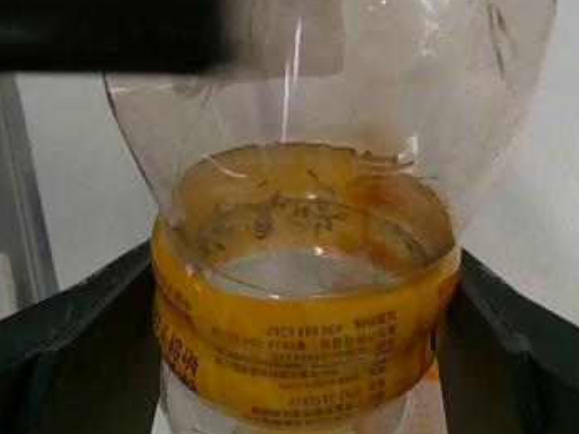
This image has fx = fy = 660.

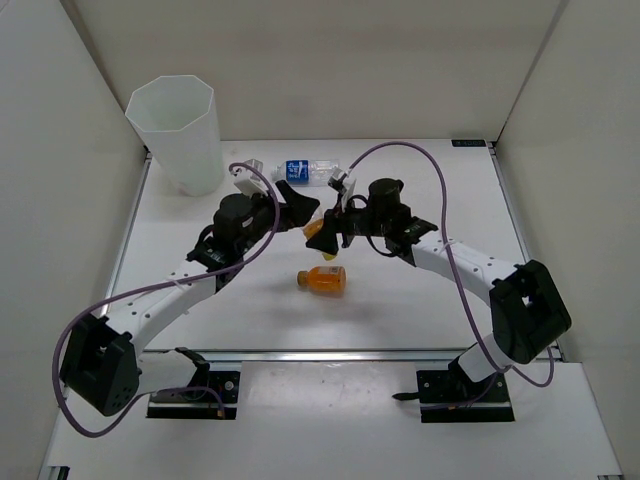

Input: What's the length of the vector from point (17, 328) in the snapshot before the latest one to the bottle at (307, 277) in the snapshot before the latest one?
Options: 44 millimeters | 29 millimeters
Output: 44 millimeters
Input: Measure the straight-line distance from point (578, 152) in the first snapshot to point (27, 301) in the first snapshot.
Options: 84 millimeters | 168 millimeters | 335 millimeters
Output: 335 millimeters
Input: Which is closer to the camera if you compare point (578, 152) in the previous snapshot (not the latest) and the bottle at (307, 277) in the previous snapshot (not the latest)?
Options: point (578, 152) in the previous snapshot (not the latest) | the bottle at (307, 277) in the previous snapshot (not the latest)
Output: the bottle at (307, 277) in the previous snapshot (not the latest)
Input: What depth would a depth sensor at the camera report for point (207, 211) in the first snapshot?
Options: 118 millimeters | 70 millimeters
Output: 118 millimeters
